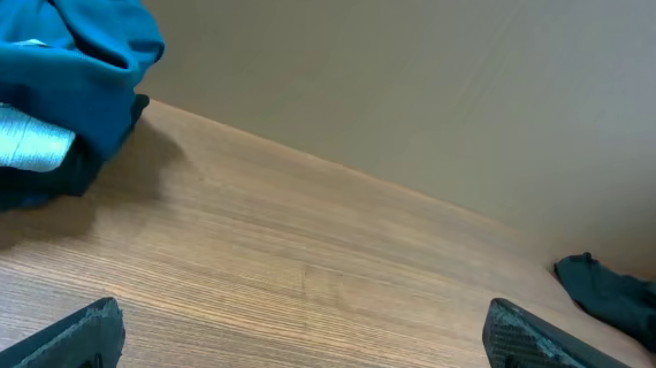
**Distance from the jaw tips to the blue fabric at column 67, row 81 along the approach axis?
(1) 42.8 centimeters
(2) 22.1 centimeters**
(2) 22.1 centimeters

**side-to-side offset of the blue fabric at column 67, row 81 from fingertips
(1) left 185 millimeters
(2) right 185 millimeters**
(1) left 185 millimeters

